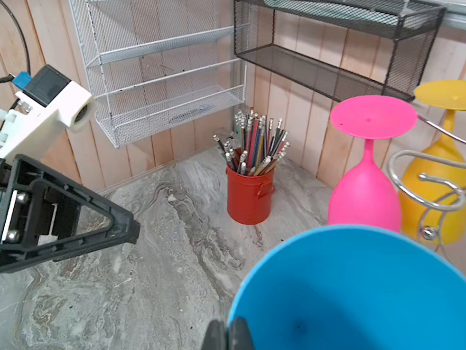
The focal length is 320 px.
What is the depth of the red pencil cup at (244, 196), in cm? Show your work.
Physical size ≈ 8.5 cm
Opposite edges: (228, 196), (272, 196)
Size in the image = 272 − 228 = 44 px
Distance from the camera = focal length × physical size ÷ size in the image = 320 × 8.5 ÷ 44 = 61.8 cm
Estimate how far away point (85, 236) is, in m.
0.205
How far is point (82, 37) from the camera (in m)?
0.597
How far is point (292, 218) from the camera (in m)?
0.646
